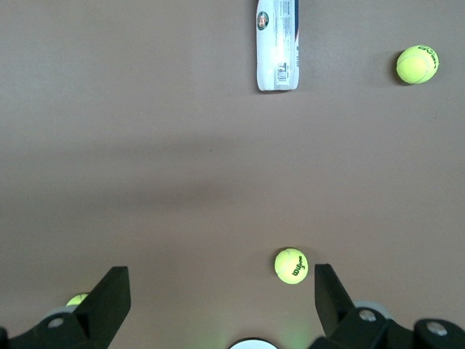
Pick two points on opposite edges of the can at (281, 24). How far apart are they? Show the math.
True size ~ 7.0 cm
Opposite edges: (256, 24), (297, 24)
Apparent size = 297 - 256 = 41 px
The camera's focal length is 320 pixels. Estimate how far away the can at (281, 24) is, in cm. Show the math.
Depth = focal length * true size / apparent size = 320 * 7.0 / 41 = 54.6 cm
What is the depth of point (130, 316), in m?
0.709
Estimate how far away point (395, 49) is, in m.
0.587
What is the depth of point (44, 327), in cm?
10.1
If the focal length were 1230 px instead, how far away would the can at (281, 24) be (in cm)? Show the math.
Depth = focal length * true size / apparent size = 1230 * 7.0 / 41 = 210.0 cm
